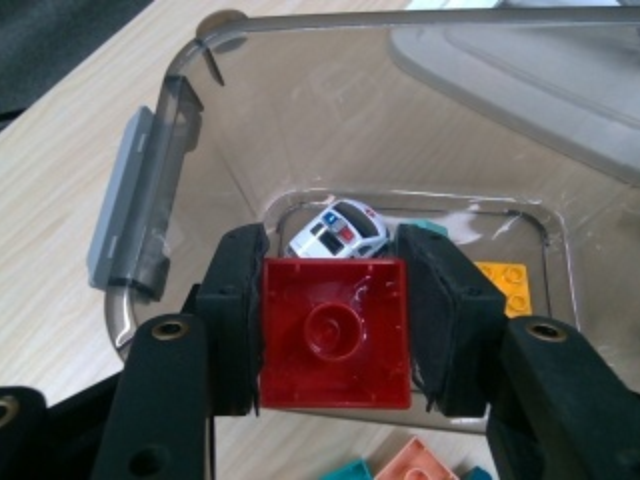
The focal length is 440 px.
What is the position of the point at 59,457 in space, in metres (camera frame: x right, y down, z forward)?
(-0.037, 0.031, 0.059)

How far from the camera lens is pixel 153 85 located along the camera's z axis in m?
0.36

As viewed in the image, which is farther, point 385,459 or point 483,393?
point 385,459

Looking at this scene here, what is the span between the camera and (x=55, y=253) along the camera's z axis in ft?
0.99

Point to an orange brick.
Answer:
(503,281)

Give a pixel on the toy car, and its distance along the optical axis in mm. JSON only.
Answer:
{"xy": [341, 229], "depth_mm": 246}

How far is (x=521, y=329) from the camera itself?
0.07 meters

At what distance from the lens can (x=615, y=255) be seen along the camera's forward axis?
27.6cm

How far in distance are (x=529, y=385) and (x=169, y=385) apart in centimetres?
5.1

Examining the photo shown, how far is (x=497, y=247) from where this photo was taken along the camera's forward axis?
0.921 feet

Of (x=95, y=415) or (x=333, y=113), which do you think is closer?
(x=95, y=415)

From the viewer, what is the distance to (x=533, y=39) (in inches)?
7.67

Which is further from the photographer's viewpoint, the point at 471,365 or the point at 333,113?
the point at 333,113

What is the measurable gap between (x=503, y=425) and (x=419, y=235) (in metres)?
0.04

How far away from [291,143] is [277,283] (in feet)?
0.62

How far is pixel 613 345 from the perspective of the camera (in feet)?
0.84

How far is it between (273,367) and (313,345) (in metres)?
0.01

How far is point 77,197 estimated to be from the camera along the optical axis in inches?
12.59

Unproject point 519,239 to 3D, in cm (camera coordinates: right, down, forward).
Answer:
(12.5, -0.1, 28.2)
